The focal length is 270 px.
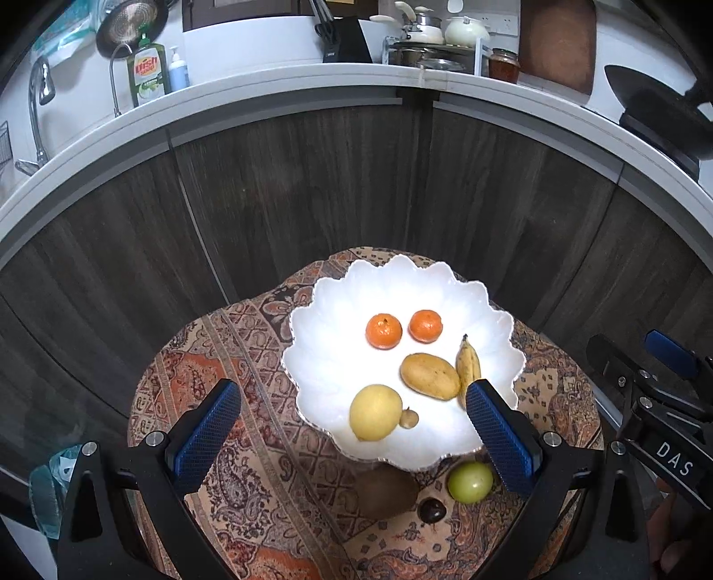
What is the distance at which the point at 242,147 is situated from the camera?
324 millimetres

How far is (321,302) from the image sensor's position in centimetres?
36.1

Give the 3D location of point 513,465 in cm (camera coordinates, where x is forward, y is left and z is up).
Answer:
(6.4, -5.0, -5.0)

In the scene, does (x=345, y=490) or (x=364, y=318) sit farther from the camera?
(x=364, y=318)

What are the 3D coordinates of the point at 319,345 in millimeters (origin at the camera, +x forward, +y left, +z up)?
(343, 42, -53)

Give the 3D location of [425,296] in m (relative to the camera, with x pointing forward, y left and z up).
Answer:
(0.392, -0.105, 0.010)

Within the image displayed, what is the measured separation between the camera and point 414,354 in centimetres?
31.8

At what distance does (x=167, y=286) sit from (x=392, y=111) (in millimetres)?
501

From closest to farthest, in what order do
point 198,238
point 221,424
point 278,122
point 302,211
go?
point 221,424, point 278,122, point 198,238, point 302,211

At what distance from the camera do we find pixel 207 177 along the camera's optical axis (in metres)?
0.32

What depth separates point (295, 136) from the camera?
0.36 m

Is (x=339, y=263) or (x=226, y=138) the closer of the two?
(x=226, y=138)

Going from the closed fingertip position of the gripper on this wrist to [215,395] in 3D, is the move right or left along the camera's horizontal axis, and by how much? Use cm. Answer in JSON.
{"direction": "left", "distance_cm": 5.2}

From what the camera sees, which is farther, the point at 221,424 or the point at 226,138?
the point at 226,138

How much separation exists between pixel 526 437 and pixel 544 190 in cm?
40.0

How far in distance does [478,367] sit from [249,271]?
0.40 meters

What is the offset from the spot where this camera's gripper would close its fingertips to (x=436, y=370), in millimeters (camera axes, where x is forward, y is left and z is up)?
(169, -97, -44)

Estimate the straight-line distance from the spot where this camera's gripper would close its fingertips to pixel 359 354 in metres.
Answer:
0.23

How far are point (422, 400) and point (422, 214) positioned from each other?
42.1cm

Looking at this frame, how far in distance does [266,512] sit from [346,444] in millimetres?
129

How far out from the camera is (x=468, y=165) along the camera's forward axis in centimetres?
41.2

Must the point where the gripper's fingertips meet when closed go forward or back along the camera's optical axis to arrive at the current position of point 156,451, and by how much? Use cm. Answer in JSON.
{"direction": "back", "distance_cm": 7.4}

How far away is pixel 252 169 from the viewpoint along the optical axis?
35.6 cm

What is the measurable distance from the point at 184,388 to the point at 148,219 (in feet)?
0.81

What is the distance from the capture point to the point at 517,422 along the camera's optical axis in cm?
7.3

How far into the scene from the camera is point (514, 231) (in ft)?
1.30

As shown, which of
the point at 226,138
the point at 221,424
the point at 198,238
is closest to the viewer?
the point at 221,424
